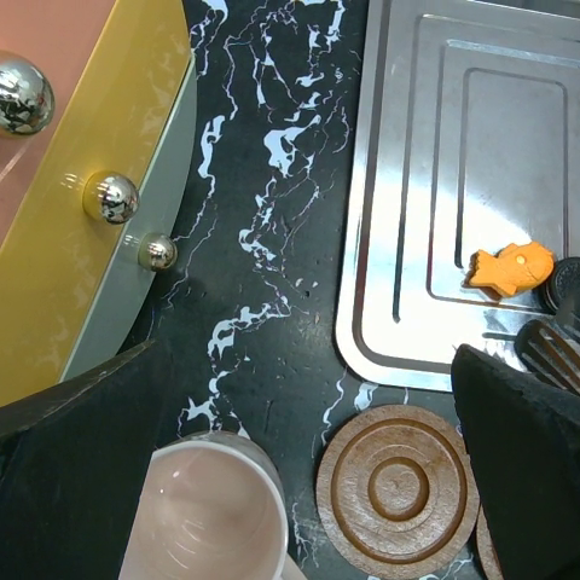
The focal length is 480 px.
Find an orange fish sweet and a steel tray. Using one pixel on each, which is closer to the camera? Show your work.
Orange fish sweet: at (521, 268), depth ~ 33.6 cm
Steel tray: at (515, 120), depth ~ 38.0 cm
Depths: 33.6 < 38.0
Closer to the camera: orange fish sweet
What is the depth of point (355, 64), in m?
0.379
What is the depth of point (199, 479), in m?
0.302
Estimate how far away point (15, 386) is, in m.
0.184
